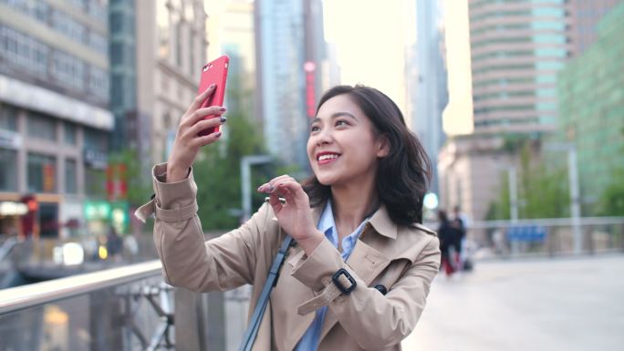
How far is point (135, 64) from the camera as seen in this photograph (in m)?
48.9

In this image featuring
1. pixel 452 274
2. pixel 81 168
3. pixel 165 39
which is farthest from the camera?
pixel 165 39

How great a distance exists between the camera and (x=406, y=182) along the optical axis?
212 centimetres

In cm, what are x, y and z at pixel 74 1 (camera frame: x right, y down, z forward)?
(-1562, -1145, 4141)

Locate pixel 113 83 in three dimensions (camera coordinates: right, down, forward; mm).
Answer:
(-14932, -6934, 47406)

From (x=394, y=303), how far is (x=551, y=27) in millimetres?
65755

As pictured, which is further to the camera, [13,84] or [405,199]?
[13,84]

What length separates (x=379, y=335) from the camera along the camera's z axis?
1.65 metres

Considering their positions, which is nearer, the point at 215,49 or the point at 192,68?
the point at 192,68

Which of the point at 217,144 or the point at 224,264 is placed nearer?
the point at 224,264

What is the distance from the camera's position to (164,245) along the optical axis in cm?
173

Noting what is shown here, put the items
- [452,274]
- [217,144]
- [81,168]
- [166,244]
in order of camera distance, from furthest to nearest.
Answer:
1. [81,168]
2. [217,144]
3. [452,274]
4. [166,244]

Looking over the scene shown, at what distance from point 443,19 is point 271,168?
127ft

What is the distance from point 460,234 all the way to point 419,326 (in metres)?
5.98

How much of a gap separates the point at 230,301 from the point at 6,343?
2.46 m

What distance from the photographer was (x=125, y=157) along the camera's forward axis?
3859 centimetres

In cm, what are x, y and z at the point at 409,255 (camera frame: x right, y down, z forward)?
(29, 24, 189)

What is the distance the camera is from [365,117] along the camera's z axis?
203 cm

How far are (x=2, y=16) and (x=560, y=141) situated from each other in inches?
2280

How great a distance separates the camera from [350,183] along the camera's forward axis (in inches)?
82.0

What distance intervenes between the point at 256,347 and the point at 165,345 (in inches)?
77.5

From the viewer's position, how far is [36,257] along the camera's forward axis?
2217 centimetres

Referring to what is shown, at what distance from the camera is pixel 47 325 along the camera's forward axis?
9.33ft
